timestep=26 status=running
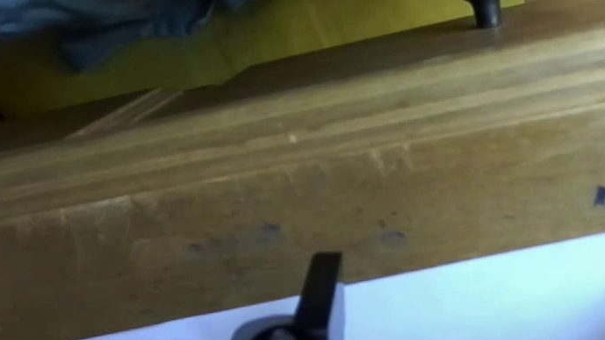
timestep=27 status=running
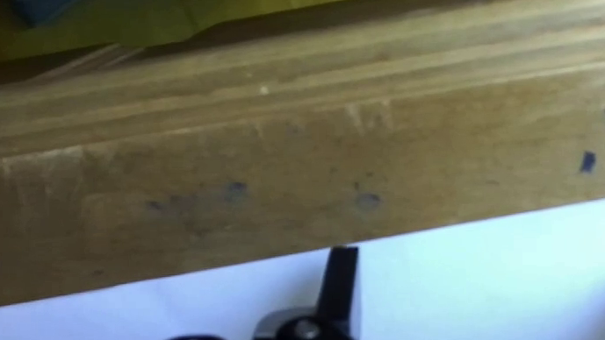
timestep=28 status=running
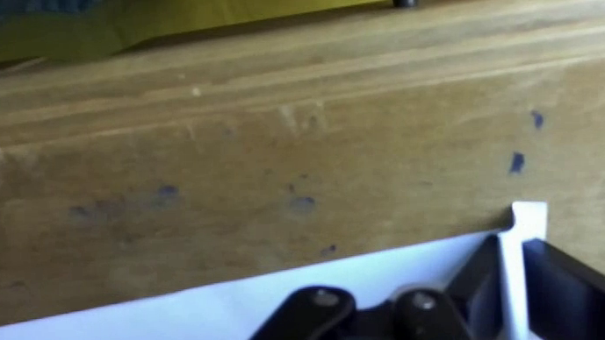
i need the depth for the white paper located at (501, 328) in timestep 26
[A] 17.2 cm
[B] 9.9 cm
A
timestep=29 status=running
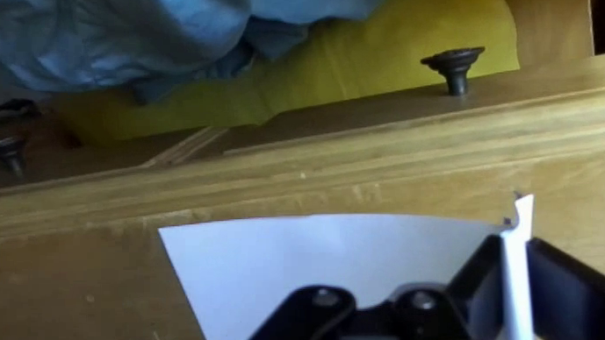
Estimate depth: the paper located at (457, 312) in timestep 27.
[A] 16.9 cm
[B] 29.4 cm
A
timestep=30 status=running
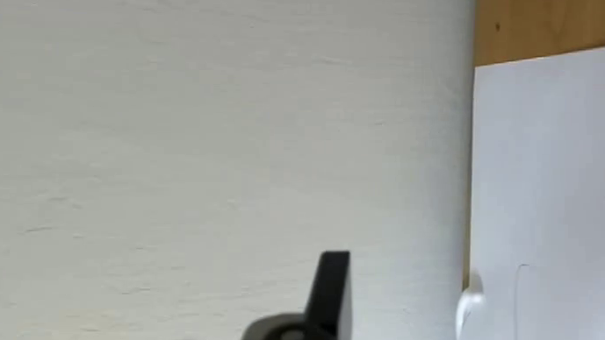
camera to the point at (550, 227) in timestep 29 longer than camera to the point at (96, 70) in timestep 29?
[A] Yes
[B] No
B
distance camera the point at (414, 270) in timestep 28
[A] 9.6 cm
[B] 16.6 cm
B
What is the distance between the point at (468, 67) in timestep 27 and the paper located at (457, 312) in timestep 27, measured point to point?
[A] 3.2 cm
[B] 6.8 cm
B
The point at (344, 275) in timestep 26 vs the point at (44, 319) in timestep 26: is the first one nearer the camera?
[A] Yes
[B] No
A
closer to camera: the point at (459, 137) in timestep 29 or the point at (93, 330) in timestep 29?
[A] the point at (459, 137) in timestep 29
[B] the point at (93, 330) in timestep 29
A
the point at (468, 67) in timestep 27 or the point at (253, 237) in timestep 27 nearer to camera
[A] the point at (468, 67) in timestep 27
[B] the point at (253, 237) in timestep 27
A
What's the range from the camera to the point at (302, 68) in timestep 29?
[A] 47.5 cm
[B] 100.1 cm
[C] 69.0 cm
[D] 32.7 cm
A
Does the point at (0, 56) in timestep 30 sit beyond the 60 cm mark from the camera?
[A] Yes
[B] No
B
